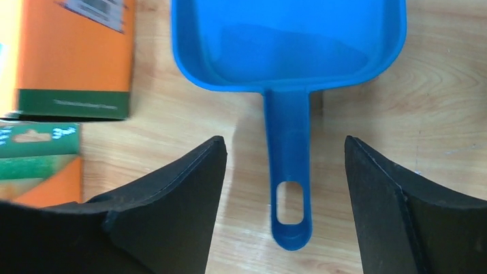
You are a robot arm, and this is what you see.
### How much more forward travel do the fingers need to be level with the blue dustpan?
approx. 5.9 centimeters

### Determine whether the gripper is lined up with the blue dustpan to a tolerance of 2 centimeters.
nope

